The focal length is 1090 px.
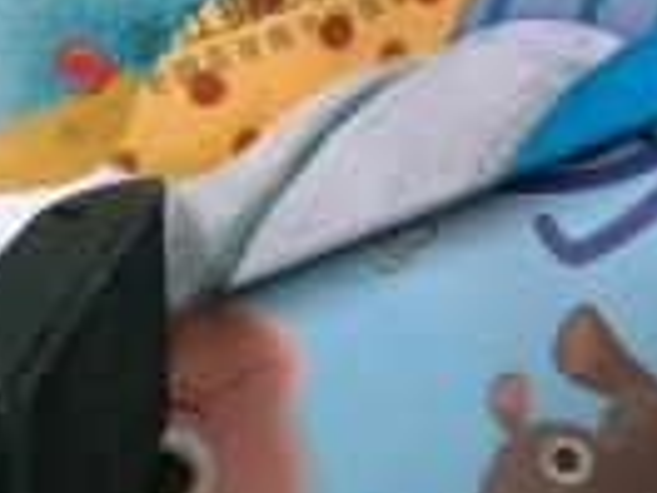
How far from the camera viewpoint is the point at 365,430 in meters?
0.104

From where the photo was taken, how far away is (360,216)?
11.1 centimetres

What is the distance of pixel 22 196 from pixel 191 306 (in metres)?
0.023

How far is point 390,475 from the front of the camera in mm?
103

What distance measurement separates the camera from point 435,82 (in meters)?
0.097

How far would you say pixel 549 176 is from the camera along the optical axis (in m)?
0.115

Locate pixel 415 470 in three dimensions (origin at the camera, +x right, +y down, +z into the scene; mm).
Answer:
(8, 21, 103)

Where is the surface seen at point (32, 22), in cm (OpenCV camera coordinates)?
(-2.5, -1.9, 9.3)

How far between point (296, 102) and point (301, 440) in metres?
0.032

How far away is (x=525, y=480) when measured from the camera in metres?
0.102

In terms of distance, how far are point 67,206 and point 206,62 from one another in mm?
18

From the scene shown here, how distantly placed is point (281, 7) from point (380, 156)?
0.020 m

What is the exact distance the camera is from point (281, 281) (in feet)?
0.364

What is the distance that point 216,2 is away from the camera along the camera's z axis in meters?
0.094

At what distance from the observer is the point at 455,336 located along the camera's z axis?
108 millimetres

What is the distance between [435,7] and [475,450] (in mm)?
42

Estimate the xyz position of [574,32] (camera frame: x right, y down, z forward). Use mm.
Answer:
(26, -23, 113)
